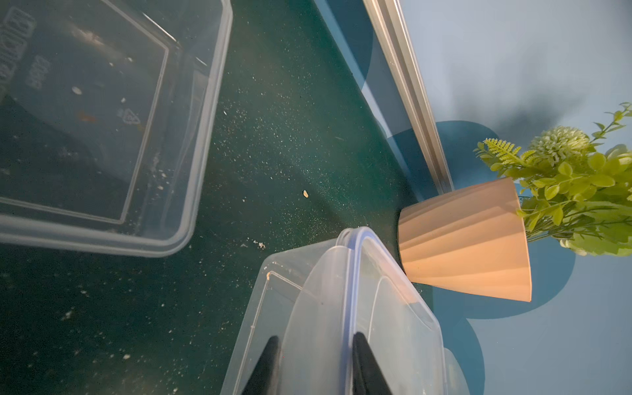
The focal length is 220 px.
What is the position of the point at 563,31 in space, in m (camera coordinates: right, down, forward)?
(0.322, -0.221, 0.286)

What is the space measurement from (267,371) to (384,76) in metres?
0.389

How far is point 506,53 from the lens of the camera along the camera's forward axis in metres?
0.316

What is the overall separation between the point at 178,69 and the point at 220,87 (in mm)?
27

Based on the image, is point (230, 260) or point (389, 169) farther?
point (389, 169)

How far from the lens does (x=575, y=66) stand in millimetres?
310

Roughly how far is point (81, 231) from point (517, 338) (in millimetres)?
770

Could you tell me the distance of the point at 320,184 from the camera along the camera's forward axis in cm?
24.1

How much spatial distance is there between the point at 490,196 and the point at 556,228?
0.320ft

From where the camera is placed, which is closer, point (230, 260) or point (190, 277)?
point (190, 277)

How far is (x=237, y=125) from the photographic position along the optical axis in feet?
0.535

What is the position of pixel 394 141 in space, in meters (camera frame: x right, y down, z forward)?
(0.167, -0.137, 0.446)

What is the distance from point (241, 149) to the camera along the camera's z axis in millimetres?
164

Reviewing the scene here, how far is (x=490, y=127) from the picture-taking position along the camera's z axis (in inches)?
15.84

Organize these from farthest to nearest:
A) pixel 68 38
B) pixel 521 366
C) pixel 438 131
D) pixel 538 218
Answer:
pixel 521 366
pixel 438 131
pixel 538 218
pixel 68 38

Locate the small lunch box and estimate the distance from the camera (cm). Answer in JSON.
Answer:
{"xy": [102, 119], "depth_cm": 10.4}

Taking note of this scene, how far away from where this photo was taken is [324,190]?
24.6 centimetres

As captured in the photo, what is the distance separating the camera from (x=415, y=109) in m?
0.346
